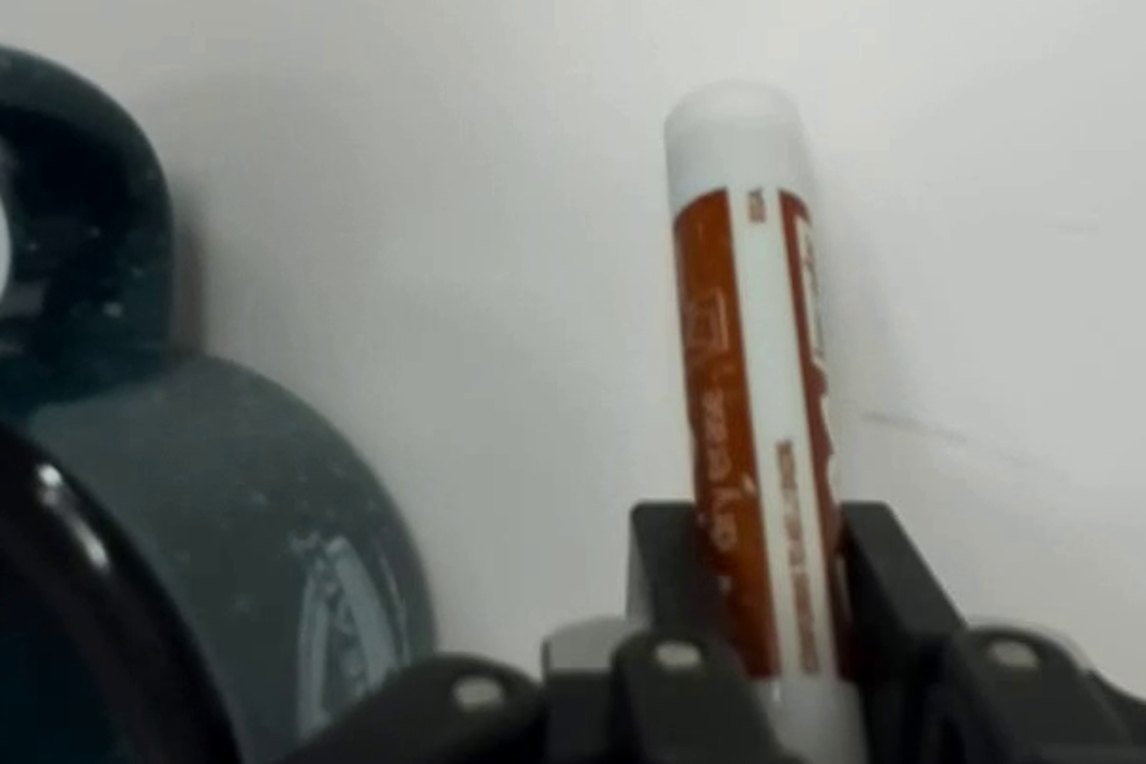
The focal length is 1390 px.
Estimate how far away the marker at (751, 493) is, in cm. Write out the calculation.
Physical size ≈ 1.6 cm
Edge pixels: (695, 499), (831, 485)
Size in pixels = √((831 − 695)² + (499 − 485)²) = 137 px
Distance = focal length × physical size / size in pixels = 1390 × 1.6 / 137 = 16.2 cm
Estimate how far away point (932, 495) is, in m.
0.196
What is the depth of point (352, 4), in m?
0.202
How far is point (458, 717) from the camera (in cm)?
11.6
